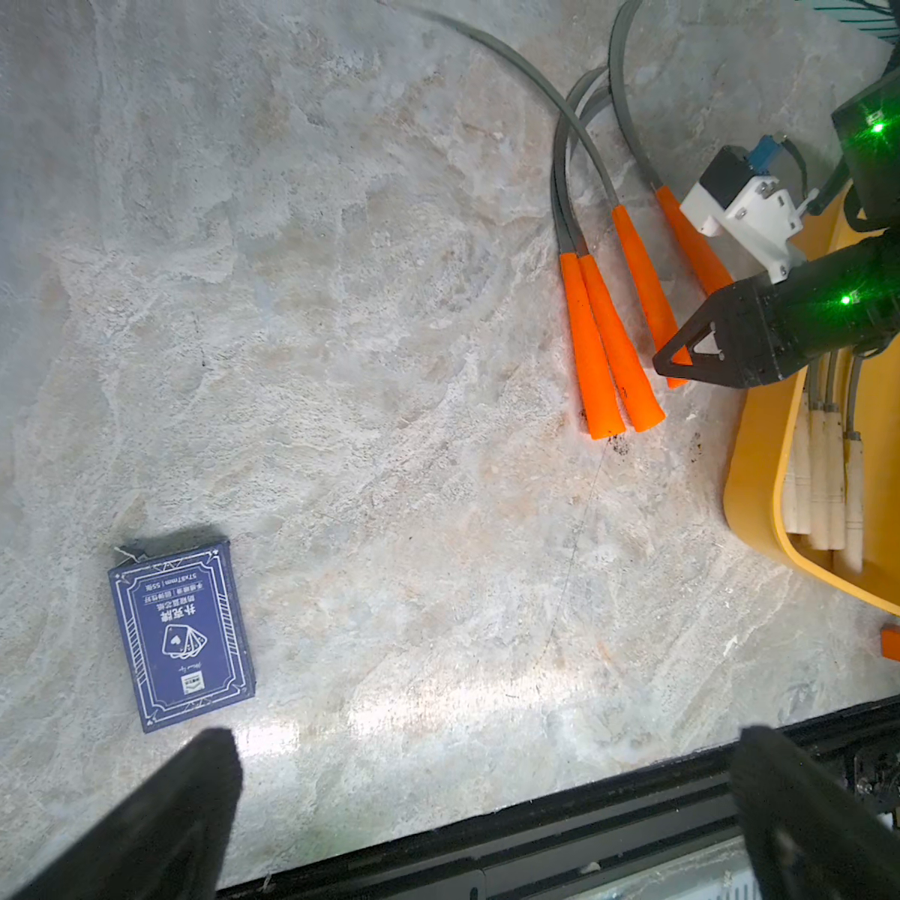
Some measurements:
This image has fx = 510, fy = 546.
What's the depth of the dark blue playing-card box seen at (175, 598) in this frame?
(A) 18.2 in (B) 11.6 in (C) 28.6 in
(B)
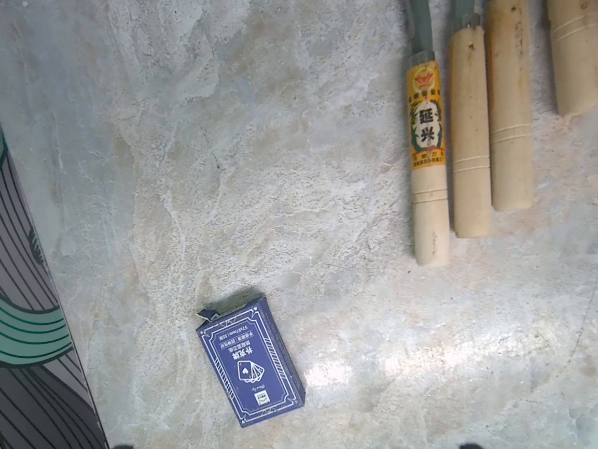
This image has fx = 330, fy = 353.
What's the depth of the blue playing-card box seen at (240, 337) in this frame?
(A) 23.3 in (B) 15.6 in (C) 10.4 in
(C)
